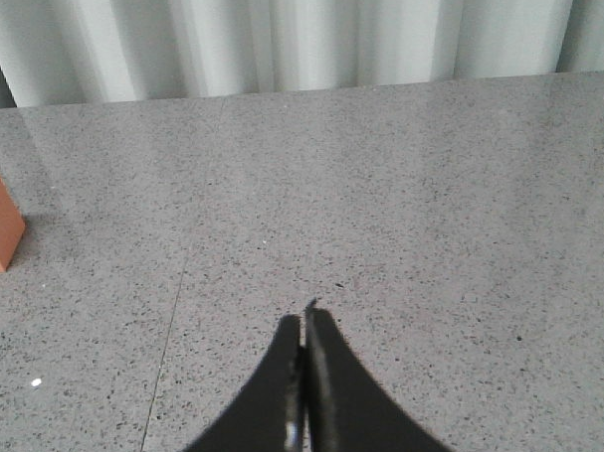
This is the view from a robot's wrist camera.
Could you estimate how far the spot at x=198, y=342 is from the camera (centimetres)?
34.0
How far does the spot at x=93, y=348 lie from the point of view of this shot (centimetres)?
34.0
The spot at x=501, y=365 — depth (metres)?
0.317
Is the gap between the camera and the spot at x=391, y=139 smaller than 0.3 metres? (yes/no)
no
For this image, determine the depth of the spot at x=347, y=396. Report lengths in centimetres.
7.8
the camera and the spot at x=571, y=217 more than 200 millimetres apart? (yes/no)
yes
